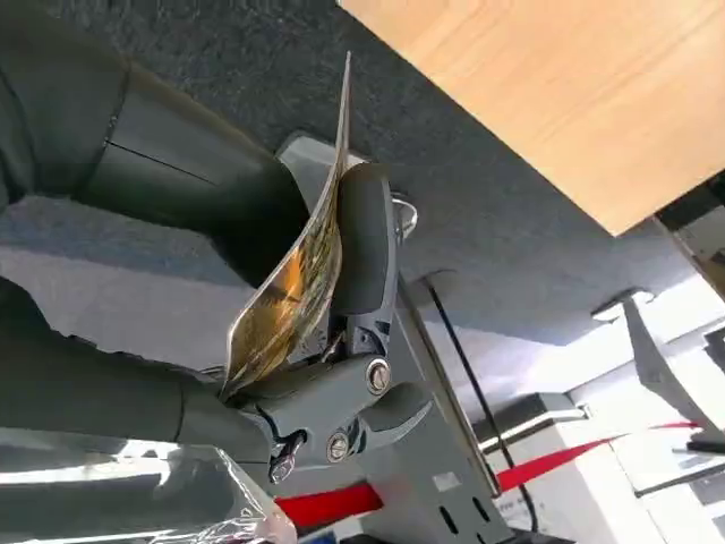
Input: Report the depth value at point <406, 194>. (in inches) Format: JSON
Output: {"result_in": 64.6}
Input: In this picture, how far from the camera is point <399, 490> (inches)? Format: JSON
Output: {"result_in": 35.1}
Input: Give me the range from the camera to point <640, 95>. (in inches) Format: JSON
Output: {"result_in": 13.1}
Input: Of point <672, 67> and point <100, 332>, which sits deeper in the scene? Format: JSON
Output: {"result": "point <100, 332>"}
Input: Guess how far point <219, 337> is from the lens. (in inches) Format: JSON
Output: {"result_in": 78.1}
Input: If I'm looking through this camera, how far away is point <629, 137> (inches)? Format: JSON
Output: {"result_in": 14.4}
Input: Tell me the distance between point <629, 137> and point <399, 490>. (in inches) Format: JSON
Output: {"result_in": 28.7}
